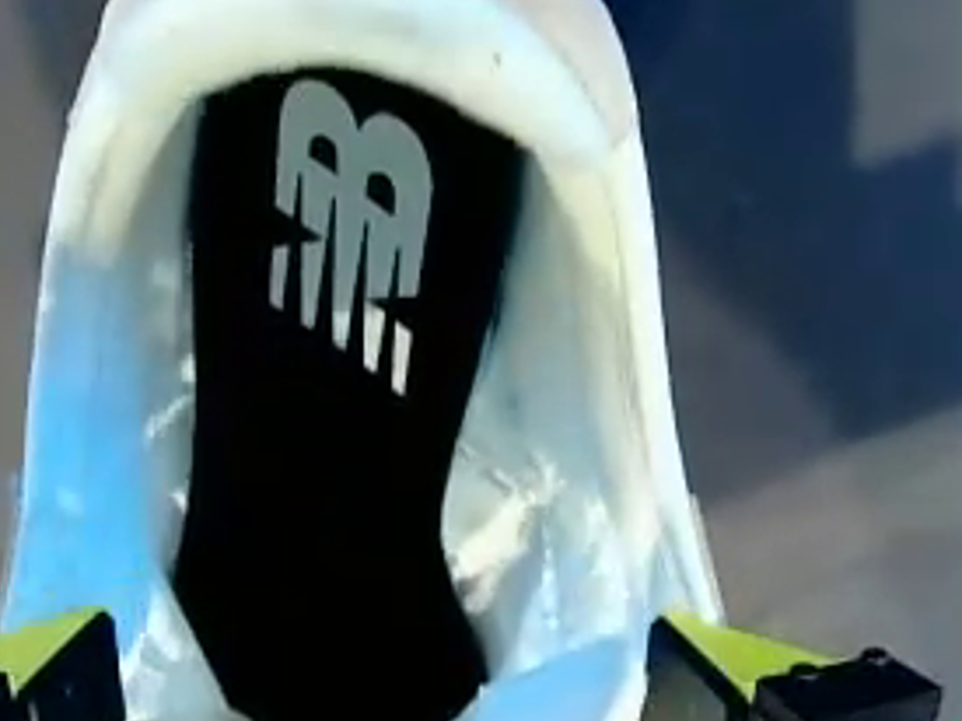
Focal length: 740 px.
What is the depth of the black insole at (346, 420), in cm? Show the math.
Real size ≈ 5.4 cm
Endpoints: (192, 409), (461, 429)
Apparent size = √((461 - 192)² + (429 - 409)²) = 270 px
Depth = focal length · real size / apparent size = 740 · 5.4 / 270 = 14.8 cm
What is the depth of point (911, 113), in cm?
16.4
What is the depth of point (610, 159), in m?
0.082
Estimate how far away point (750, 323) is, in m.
0.187
